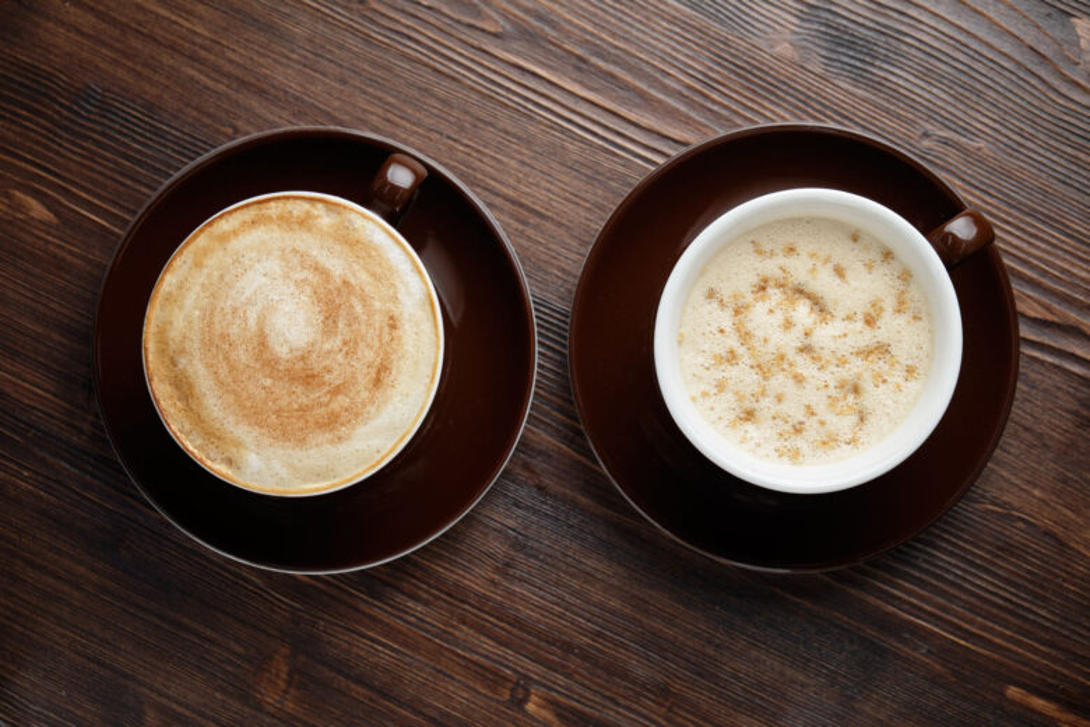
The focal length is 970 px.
the brown ceramic cup at (280, 369) span across ... 9.4 centimeters.
camera depth of the brown ceramic cup at (280, 369) ... 30.6 centimeters.
the white ceramic cup at (906, 255) width across ... 9.2 centimeters.
line length the brown saucer at (644, 410) to the brown ceramic cup at (280, 369) ... 12.1 centimeters.
